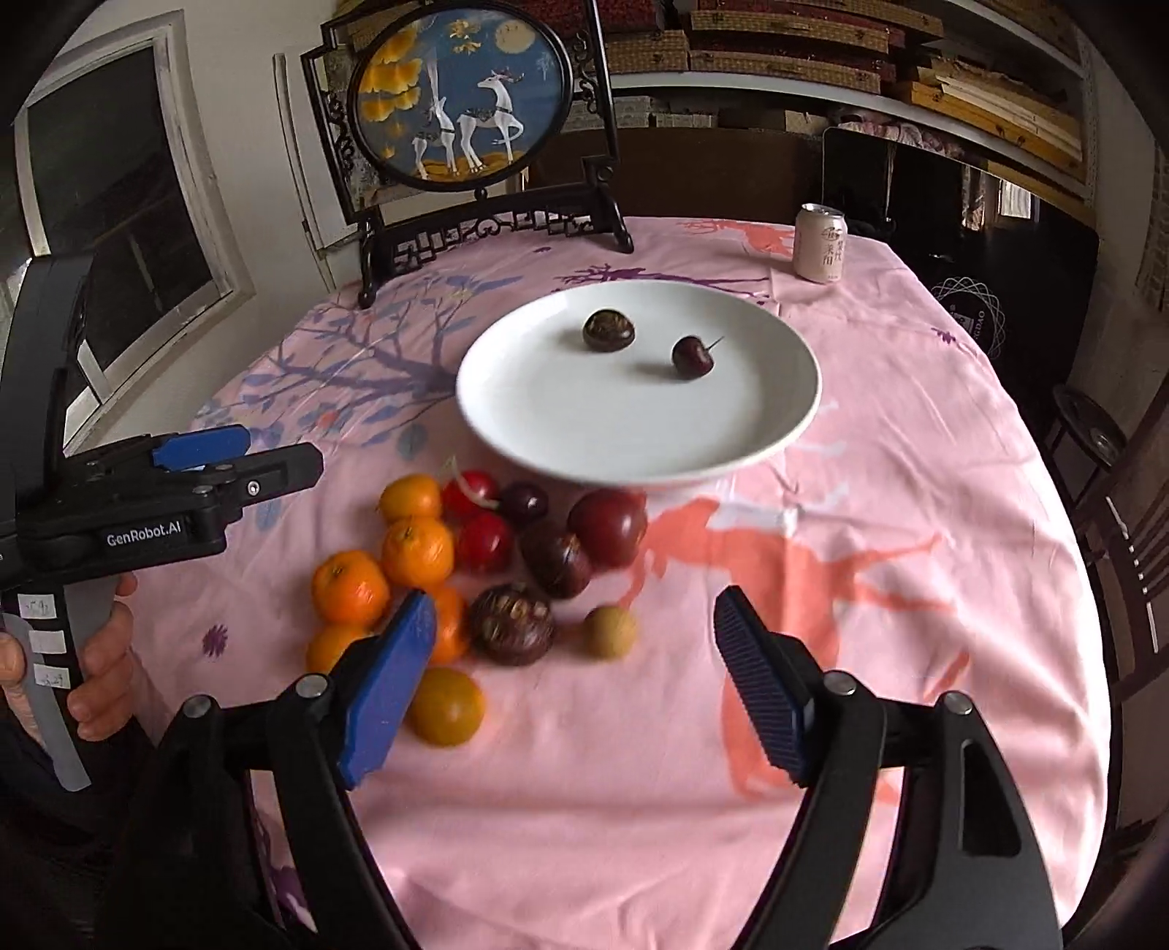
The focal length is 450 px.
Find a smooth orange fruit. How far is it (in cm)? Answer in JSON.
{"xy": [351, 592], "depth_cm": 20.0}
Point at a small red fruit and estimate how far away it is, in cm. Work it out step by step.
Position in the image: (484, 539)
Edge pixels: (479, 572), (491, 513)
Size in the image = √((491 - 479)² + (572 - 513)²) = 60 px
Real size ≈ 3.1 cm
Distance = focal length × real size / size in the image = 450 × 3.1 / 60 = 23.2 cm
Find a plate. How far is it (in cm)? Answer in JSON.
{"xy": [566, 410], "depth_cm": 31.3}
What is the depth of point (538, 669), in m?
0.20
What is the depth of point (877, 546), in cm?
20.7
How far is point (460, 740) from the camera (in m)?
0.16
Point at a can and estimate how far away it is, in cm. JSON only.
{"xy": [822, 229], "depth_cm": 39.9}
